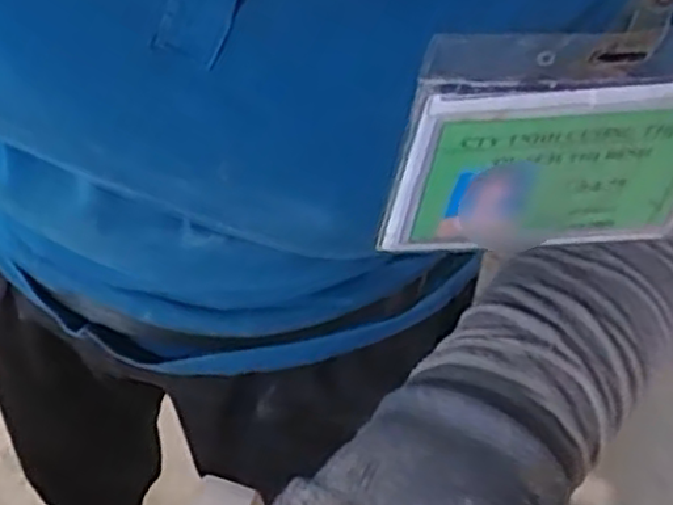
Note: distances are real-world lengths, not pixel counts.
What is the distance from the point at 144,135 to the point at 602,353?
6.71 inches

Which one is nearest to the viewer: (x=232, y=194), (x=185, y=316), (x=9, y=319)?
(x=232, y=194)

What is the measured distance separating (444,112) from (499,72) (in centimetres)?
1.7

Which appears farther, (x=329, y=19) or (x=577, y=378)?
(x=577, y=378)

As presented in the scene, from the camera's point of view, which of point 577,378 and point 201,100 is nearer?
point 201,100

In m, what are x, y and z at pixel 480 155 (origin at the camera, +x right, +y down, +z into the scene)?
(0.041, -0.028, 0.261)

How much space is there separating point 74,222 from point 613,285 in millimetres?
210

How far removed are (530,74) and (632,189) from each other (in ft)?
0.224

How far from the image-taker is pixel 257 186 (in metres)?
0.270

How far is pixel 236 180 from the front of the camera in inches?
10.63

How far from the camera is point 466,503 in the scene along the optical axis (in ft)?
0.800

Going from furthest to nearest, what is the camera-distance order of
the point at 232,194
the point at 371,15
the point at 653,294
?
the point at 653,294 → the point at 232,194 → the point at 371,15

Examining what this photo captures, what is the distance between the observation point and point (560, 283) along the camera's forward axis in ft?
1.126

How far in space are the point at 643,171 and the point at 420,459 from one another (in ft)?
0.369

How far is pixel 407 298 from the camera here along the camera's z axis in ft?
1.523

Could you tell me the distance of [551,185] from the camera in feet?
0.913

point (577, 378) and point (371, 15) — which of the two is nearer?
point (371, 15)

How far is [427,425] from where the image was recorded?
0.265 m

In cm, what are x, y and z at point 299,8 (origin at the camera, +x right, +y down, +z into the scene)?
(-1.1, -6.7, 24.6)

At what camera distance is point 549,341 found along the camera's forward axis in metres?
0.305

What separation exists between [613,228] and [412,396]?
88mm

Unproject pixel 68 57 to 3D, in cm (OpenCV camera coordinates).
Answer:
(-7.9, -5.8, 25.3)

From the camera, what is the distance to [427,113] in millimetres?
244
